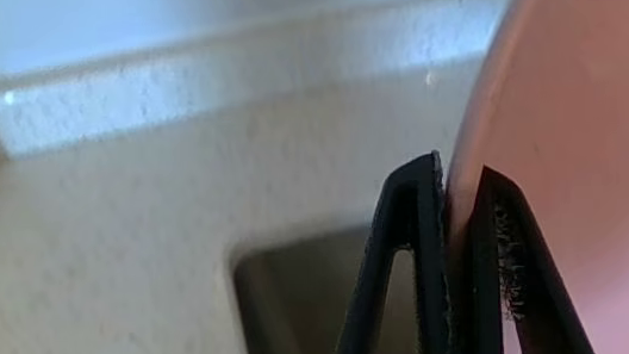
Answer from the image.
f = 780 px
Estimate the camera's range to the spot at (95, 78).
426 mm
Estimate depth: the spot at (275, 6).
424 mm
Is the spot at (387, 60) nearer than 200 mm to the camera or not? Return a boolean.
false
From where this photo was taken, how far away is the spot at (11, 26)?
397 mm
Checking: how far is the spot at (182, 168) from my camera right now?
440 mm
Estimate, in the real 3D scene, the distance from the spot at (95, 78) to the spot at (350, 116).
143 mm
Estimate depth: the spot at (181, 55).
431 mm
